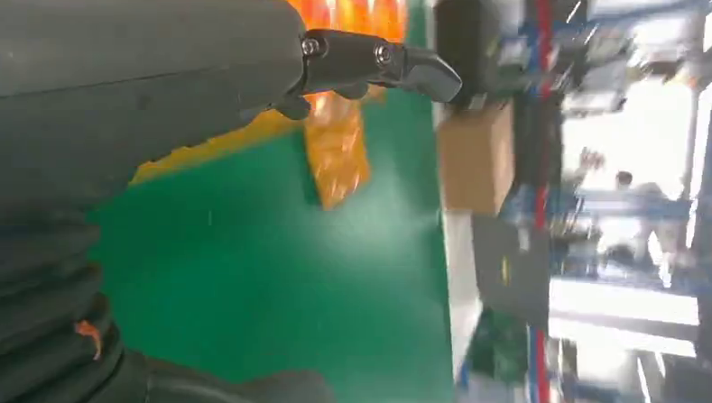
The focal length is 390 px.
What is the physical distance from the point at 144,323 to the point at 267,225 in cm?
14.0

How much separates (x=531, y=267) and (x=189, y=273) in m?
0.88

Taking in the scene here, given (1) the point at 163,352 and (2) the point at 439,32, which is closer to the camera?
(1) the point at 163,352

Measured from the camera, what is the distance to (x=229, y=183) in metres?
0.35

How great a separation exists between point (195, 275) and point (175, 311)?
0.03m

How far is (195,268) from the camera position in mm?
322

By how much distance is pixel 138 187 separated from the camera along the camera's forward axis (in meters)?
0.28

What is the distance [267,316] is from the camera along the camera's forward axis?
1.286 feet

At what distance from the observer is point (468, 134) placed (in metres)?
0.79

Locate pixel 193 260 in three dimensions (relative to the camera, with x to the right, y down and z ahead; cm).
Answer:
(-13.2, 4.8, 32.1)

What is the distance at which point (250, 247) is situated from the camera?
1.225 ft

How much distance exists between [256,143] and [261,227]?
82mm

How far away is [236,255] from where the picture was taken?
0.36 m

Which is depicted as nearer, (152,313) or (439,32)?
(152,313)

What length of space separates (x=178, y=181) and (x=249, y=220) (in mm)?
82

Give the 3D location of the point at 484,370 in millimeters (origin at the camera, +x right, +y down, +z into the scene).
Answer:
(767, 1010, 2278)

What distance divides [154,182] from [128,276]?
0.227 ft

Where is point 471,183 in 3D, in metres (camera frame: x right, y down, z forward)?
(0.248, -0.039, 0.821)

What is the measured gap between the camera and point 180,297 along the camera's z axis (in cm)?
30.9

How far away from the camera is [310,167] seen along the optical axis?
17.67 inches
